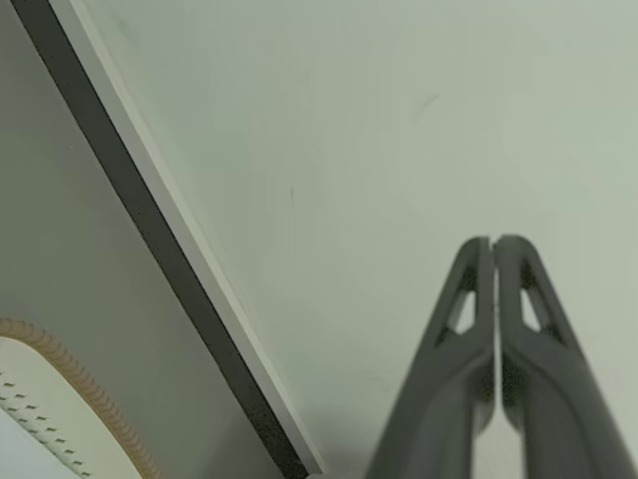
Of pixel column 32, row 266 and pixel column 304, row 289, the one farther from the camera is pixel column 304, row 289.
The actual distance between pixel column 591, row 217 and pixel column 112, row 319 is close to 52.8 cm.
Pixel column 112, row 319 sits 71.9 cm from the camera.
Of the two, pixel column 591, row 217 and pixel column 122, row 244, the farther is pixel column 122, row 244.
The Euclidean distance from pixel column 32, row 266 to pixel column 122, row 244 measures 11.4 cm.
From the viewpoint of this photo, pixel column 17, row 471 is 50.9 cm away.
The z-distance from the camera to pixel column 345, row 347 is 78.6 cm.
